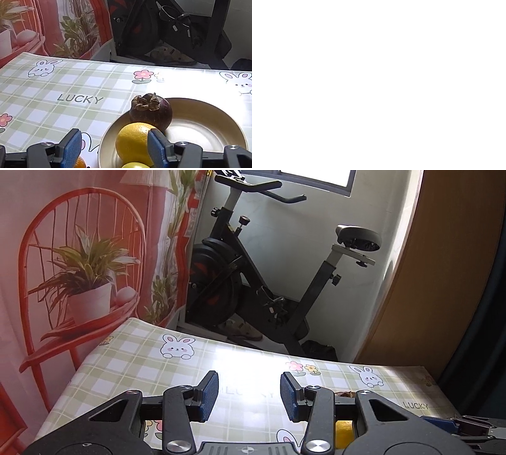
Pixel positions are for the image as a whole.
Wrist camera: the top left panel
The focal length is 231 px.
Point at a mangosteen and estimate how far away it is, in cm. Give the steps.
Pixel: (151, 109)
Edge pixels: (131, 103), (172, 116)
Span in pixels = sqrt((172 - 131)**2 + (116 - 103)**2) = 43 px
Physical span ~ 5.8 cm
Depth = focal length * physical span / span in pixels = 231 * 5.8 / 43 = 31.2 cm
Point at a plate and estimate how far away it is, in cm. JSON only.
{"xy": [213, 135], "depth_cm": 28.9}
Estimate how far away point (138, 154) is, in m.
0.246
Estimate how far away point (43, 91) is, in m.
0.460
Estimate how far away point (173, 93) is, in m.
0.391
